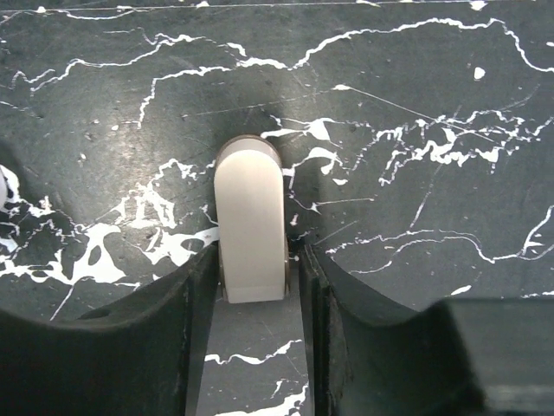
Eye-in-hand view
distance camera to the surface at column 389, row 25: 0.138 m
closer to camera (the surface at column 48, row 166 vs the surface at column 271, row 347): the surface at column 48, row 166
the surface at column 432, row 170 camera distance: 0.154 m
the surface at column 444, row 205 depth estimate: 0.159 m
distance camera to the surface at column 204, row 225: 0.150 m
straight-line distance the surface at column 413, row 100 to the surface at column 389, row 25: 0.032 m
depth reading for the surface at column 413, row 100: 0.146 m
